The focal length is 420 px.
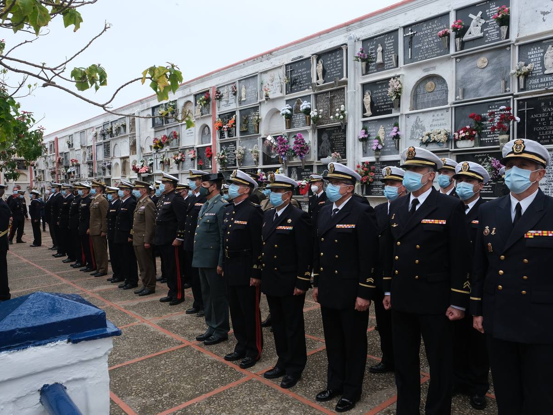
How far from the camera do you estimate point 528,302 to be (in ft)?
7.90

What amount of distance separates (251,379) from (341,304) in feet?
4.07

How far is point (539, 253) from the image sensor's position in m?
2.42

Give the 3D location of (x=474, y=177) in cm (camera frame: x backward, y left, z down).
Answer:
(-413, -195, -29)

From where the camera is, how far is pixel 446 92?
9.06 metres

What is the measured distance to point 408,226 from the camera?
3.04m

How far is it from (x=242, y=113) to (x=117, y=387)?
11.6 m

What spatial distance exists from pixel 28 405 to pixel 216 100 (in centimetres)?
1500

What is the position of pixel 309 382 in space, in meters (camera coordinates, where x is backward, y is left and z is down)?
(-3.82, -0.30, 1.60)

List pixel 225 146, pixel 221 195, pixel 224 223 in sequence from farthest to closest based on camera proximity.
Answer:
pixel 225 146, pixel 221 195, pixel 224 223

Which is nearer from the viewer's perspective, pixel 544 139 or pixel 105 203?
pixel 544 139

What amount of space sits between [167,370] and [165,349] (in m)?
0.56

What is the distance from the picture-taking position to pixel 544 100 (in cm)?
749

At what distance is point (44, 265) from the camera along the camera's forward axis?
10781 mm

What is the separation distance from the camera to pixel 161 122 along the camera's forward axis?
1867cm

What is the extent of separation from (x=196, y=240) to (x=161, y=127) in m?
14.6

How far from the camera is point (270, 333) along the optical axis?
5.30 m

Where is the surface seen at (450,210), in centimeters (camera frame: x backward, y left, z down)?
(-293, -122, 2)

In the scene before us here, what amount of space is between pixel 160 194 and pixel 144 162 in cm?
1006

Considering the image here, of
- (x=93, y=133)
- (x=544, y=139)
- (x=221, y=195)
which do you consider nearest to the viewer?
(x=221, y=195)

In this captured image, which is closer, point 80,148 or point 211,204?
point 211,204

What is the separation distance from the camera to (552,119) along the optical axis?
7403 millimetres

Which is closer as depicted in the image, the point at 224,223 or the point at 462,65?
the point at 224,223
